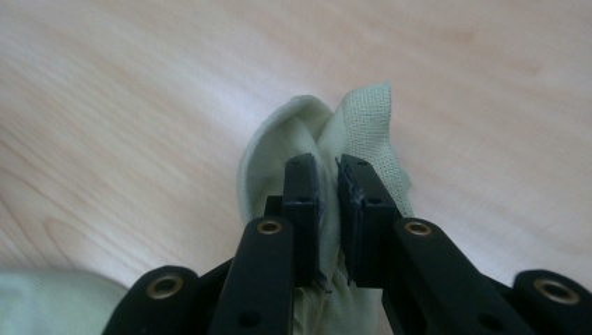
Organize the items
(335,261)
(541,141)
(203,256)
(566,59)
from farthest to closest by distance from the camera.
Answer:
1. (566,59)
2. (541,141)
3. (203,256)
4. (335,261)

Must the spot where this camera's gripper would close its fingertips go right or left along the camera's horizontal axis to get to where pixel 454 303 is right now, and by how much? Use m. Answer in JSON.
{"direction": "right", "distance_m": 0.017}

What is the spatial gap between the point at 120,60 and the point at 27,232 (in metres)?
0.099

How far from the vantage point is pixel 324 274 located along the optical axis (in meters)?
0.088

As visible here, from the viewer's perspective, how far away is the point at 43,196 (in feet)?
0.462

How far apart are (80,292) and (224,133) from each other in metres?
0.089

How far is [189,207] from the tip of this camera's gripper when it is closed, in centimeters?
6.6

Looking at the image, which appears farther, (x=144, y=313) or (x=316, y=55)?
(x=316, y=55)

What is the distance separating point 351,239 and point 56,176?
0.477 feet

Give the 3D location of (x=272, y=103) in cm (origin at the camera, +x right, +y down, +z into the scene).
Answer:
(-1.2, -3.4, 16.2)

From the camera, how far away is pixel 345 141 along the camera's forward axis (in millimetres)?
107

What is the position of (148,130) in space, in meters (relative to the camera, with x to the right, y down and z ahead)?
(-0.075, -0.019, 0.155)

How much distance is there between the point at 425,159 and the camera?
15.2 centimetres

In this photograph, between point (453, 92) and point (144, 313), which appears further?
point (453, 92)

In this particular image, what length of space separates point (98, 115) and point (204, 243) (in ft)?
0.298

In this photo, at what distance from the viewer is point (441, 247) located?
0.209 ft

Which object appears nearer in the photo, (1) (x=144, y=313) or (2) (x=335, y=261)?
(1) (x=144, y=313)

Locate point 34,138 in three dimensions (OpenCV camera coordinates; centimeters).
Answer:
(-13.2, -1.4, 15.2)

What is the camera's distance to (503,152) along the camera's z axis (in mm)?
154

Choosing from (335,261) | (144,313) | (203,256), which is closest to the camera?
(144,313)

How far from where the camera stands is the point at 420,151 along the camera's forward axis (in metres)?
0.153

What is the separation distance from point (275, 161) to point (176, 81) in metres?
0.083

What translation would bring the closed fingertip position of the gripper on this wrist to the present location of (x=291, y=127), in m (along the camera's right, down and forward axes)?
(-0.011, -0.023, 0.011)

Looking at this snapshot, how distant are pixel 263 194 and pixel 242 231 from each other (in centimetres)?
2.2

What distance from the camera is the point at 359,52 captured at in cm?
17.6

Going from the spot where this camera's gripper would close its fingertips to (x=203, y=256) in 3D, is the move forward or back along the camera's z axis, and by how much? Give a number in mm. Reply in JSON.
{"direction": "forward", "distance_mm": 20}

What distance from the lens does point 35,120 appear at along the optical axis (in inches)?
6.14
